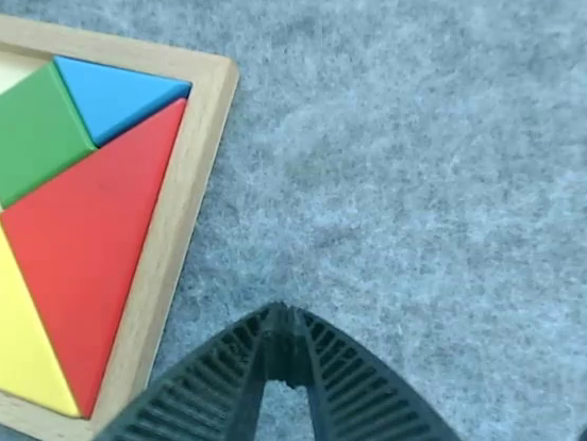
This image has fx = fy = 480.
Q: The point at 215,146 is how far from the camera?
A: about 14.3 cm
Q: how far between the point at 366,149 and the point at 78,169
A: about 8.5 cm
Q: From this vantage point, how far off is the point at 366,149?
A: about 13.9 cm
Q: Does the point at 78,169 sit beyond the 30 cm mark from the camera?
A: nope
